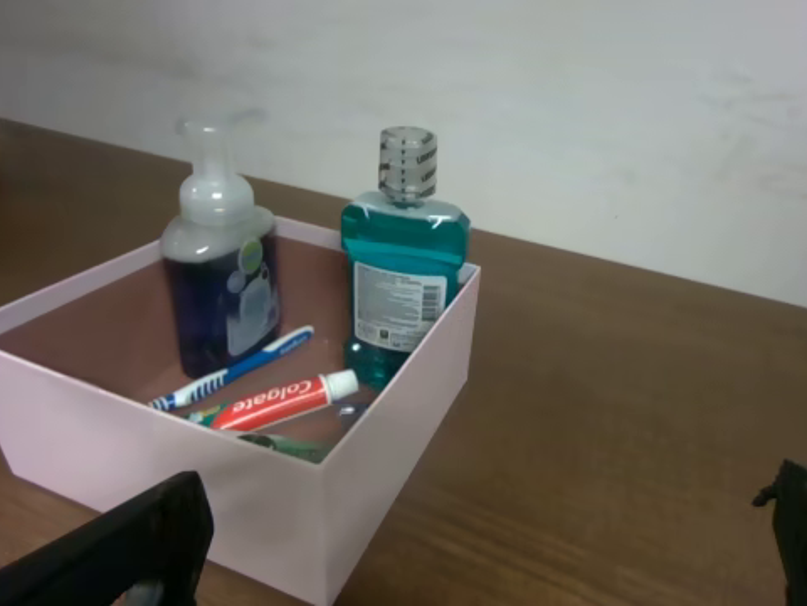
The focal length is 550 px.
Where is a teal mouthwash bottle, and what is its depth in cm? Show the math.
Pixel: (402, 228)
Edges: (348, 257), (464, 257)
Size in the image = 464 - 348 = 116 px
True size: about 7.1 cm
Distance = focal length * true size / size in the image = 550 * 7.1 / 116 = 33.7 cm
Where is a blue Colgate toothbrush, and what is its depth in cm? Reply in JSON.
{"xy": [209, 384], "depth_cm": 35.5}
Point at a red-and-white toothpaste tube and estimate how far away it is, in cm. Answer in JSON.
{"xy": [291, 401], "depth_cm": 34.0}
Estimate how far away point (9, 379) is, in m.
0.238
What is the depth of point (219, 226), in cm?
33.3
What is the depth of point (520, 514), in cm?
30.1
